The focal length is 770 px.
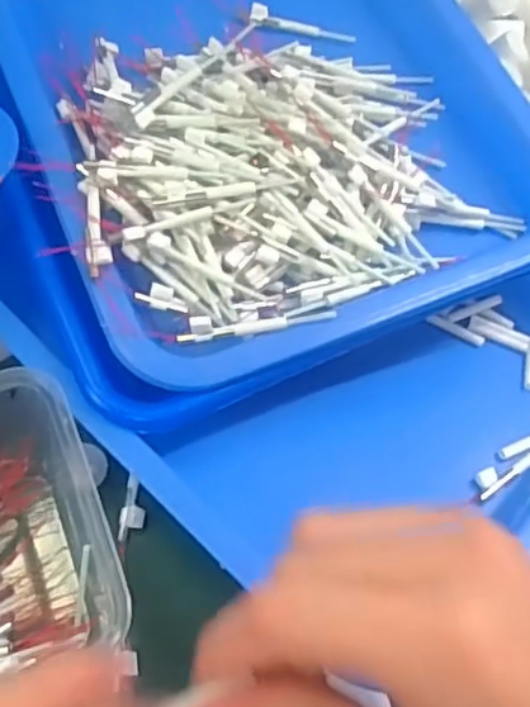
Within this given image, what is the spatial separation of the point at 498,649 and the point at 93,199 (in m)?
0.236

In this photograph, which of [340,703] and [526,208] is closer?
[340,703]

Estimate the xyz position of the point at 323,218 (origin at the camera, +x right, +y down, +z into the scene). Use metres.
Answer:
(0.026, -0.060, 0.334)

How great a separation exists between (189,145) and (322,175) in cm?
6.0

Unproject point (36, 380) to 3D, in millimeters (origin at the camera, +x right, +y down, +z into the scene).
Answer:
(-91, 10, 303)

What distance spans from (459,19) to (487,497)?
23.6 cm

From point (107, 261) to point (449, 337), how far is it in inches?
6.93

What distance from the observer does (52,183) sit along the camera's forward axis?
0.332m

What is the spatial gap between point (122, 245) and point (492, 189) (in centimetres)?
18.9

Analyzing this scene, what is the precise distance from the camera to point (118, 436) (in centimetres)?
29.9

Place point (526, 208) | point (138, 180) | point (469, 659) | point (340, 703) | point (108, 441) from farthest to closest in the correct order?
1. point (526, 208)
2. point (138, 180)
3. point (108, 441)
4. point (340, 703)
5. point (469, 659)

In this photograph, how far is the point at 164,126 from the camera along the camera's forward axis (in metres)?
0.335

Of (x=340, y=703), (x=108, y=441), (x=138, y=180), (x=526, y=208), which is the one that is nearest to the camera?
(x=340, y=703)

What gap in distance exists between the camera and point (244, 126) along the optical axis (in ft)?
1.105

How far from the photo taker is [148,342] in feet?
1.002

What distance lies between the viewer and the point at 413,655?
0.163 meters

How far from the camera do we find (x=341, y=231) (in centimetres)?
33.6

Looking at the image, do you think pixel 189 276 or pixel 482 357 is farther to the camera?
pixel 482 357

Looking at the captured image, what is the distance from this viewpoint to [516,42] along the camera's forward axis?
0.423m

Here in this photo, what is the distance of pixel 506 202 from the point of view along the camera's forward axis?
0.375 meters

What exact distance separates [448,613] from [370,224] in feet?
0.689

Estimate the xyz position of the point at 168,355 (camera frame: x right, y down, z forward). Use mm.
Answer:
(-39, 0, 306)

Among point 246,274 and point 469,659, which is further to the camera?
point 246,274
